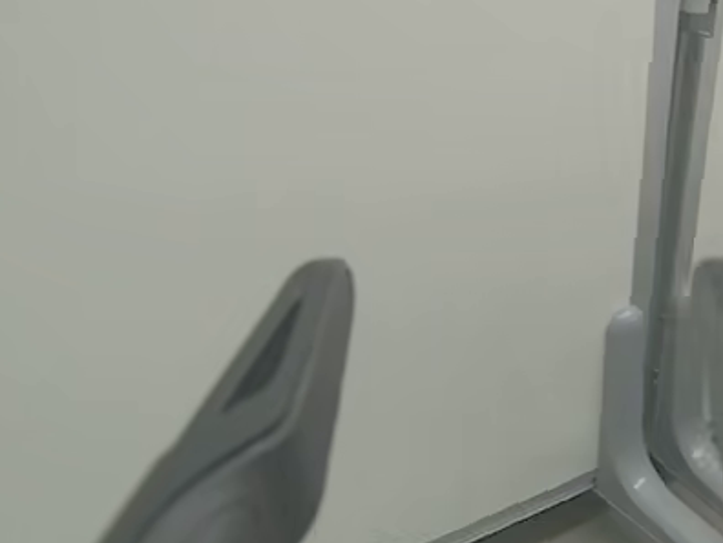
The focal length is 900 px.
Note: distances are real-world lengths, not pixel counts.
Any idea how far the point at (576, 143) is from the point at (415, 26)? Reply in plain English. -> ~16.5 centimetres
quick q: the point at (692, 437) farther from cam than the point at (462, 355)? Write 1 for yes and 0 for no. -> 1
What's the range from the camera to the point at (415, 26)? Reply in plain English. -> It's about 56.8 centimetres away.
Report the depth value at the point at (674, 525). Reply in plain English. -> Somewhere near 74.9 centimetres.
